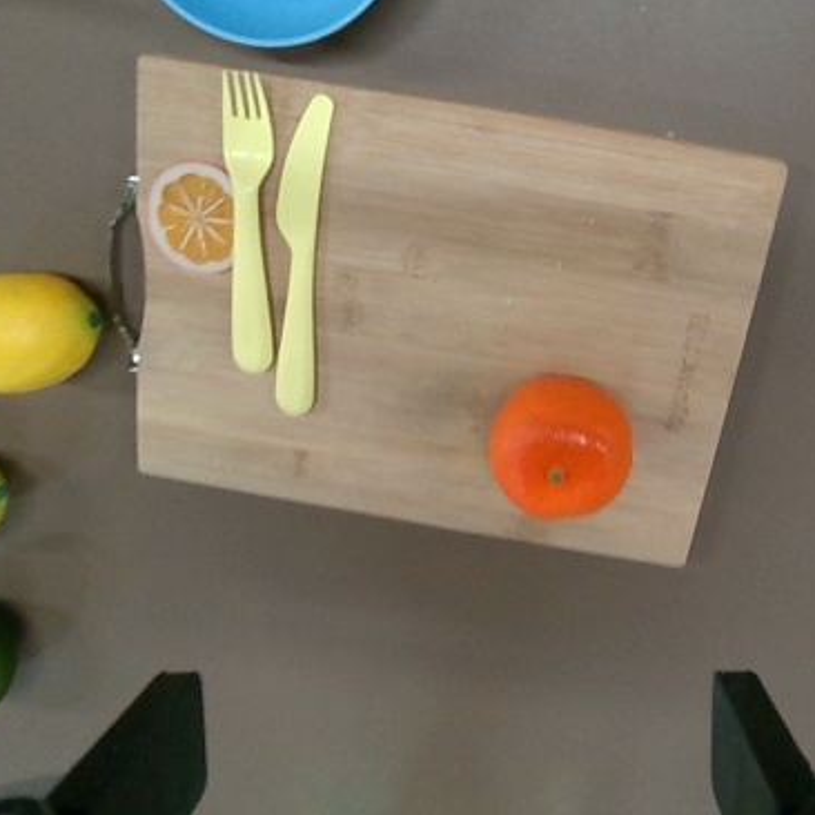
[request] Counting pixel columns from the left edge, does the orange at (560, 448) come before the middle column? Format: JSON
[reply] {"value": "no"}
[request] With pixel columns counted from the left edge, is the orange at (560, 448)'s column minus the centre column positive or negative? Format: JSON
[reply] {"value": "positive"}
